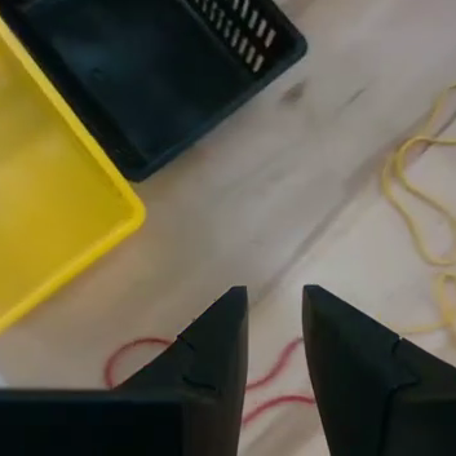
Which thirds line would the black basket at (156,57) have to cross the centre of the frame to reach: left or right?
right
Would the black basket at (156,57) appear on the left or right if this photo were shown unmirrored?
left
